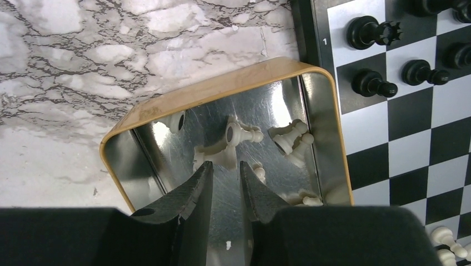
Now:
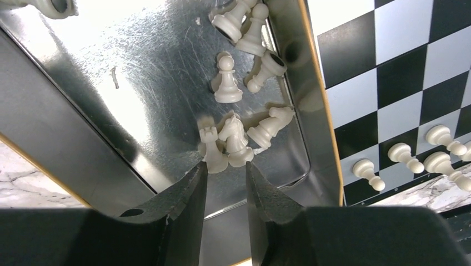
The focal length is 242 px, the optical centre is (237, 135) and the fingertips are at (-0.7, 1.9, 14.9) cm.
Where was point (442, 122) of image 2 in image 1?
[445, 224]
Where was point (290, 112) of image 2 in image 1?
[320, 202]
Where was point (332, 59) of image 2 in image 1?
[356, 169]
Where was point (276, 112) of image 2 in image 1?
[309, 201]
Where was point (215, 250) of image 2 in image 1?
out of view
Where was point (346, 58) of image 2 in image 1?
[366, 170]
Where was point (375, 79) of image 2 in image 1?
[388, 186]
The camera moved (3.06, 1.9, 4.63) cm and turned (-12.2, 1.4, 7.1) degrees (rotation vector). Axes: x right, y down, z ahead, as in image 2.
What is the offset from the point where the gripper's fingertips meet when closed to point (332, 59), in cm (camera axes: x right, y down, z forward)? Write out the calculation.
Same point in image 1: (356, 169)
Lens distortion: small
Corrected for the turn = (356, 169) rotated by (12.2, -1.4, -7.1) degrees = (349, 103)
Parallax in y = 103 - 59 = 44 px
Pixels from centre = 103 - 135 = -32 px
Depth = (focal length · move down - pixels from centre · move ahead) / parallax = (242 · 1.9 - (-32) · 4.63) / 44 = (459.8 - (-148.16)) / 44 = 607.96 / 44 = 13.8 cm
Right of the camera = (x - centre x) · depth / focal length = (332 - 237) · 13.8 / 242 = 5.4 cm
Down from the camera = (y - centre y) · depth / focal length = (59 - 135) · 13.8 / 242 = -4.3 cm
From the fingertips = (right, down, depth) - fingertips = (5.4, -4.3, 13.8) - (-0.7, 1.9, 14.9) = (6.1, -6.2, -1.1) cm
Is that point where the fingertips would close? no
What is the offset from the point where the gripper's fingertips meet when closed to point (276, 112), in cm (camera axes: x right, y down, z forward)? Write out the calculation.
Same point in image 1: (309, 201)
Lens distortion: small
Corrected for the turn = (309, 201) rotated by (12.2, -1.4, -7.1) degrees = (305, 139)
Parallax in x = 305 - 276 = 29 px
Pixels from centre = 305 - 237 = 68 px
Depth = (focal length · move right - pixels from centre · move ahead) / parallax = (242 · 3.06 - 68 · 4.63) / 29 = (740.52 - 314.84) / 29 = 425.68 / 29 = 14.7 cm
Right of the camera = (x - centre x) · depth / focal length = (276 - 237) · 14.7 / 242 = 2.4 cm
Down from the camera = (y - centre y) · depth / focal length = (112 - 135) · 14.7 / 242 = -1.4 cm
From the fingertips = (right, down, depth) - fingertips = (2.4, -1.4, 14.7) - (-0.7, 1.9, 14.9) = (3.1, -3.3, -0.2) cm
Is that point where the fingertips would close? no
